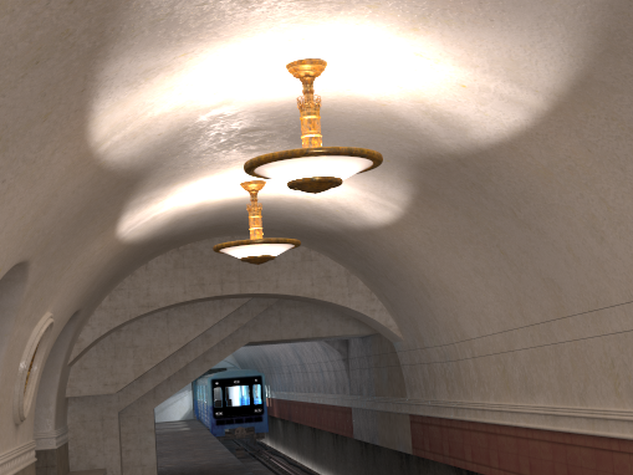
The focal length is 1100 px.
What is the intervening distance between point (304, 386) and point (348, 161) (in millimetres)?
24483

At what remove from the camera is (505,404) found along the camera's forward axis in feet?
42.8

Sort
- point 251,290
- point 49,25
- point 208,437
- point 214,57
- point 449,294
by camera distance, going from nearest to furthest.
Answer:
point 49,25 < point 214,57 < point 449,294 < point 251,290 < point 208,437

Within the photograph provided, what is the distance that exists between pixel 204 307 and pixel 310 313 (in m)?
2.50

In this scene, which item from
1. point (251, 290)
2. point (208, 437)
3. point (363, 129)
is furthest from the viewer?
point (208, 437)

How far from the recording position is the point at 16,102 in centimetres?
579

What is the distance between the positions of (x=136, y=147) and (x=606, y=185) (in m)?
3.71

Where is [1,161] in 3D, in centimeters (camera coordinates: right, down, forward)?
(-179, -43, 638)

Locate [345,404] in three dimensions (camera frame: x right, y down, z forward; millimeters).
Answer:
(649, 3761, 24770)

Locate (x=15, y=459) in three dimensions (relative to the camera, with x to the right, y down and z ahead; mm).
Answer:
(-3156, 2334, 11760)

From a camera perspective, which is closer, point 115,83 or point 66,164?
point 115,83

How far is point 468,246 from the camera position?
12018mm

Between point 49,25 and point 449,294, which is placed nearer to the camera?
point 49,25

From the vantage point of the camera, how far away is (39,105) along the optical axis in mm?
6141

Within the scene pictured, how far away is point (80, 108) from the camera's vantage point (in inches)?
269

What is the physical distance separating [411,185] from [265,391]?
1225 inches

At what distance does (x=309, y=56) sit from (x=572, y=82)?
6.19 feet

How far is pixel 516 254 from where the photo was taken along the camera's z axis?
35.8 ft

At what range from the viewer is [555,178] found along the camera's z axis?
8.86m

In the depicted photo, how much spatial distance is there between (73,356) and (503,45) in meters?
11.3

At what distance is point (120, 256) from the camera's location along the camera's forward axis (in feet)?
47.3

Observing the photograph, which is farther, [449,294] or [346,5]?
[449,294]

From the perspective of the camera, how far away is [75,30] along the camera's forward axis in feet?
18.1
